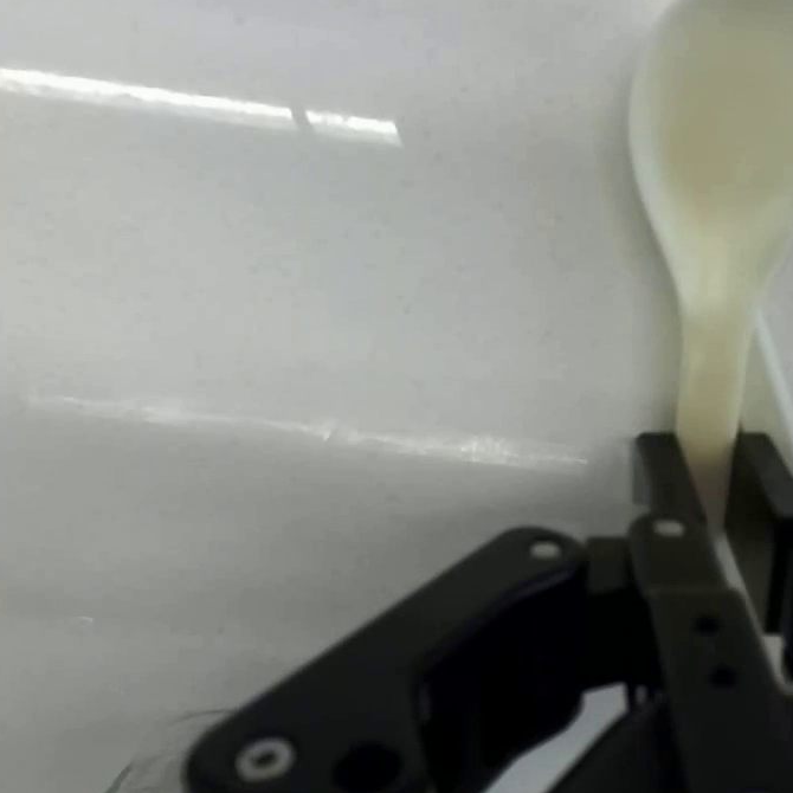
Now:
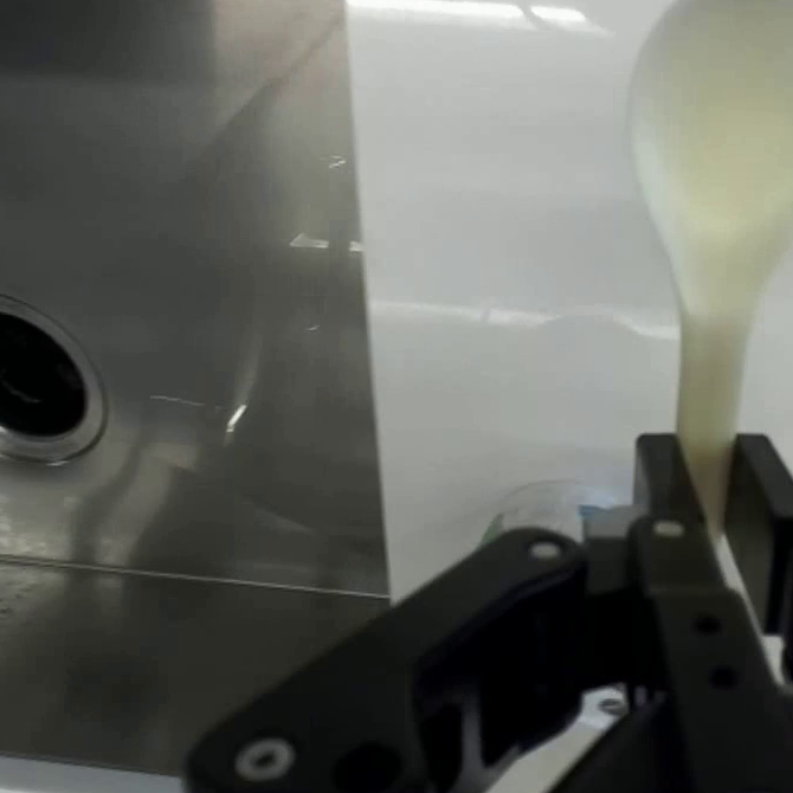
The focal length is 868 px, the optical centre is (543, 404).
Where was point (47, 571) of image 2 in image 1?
out of view
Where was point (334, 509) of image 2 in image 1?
hidden
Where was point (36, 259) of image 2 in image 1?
out of view
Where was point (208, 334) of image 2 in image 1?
out of view
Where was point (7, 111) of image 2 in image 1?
out of view
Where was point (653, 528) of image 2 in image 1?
on the gripper
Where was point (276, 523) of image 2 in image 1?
out of view
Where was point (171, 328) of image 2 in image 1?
out of view
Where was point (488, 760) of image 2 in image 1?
on the gripper
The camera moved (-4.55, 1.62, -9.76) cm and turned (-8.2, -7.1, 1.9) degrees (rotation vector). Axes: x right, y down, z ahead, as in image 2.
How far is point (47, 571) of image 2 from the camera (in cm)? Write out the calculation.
Match in image 1: out of view, so can't triangulate
Depth by eye ≈ 55.7 cm
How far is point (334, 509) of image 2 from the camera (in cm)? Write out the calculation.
Match in image 1: hidden, so can't triangulate
Depth by eye ≈ 53.6 cm
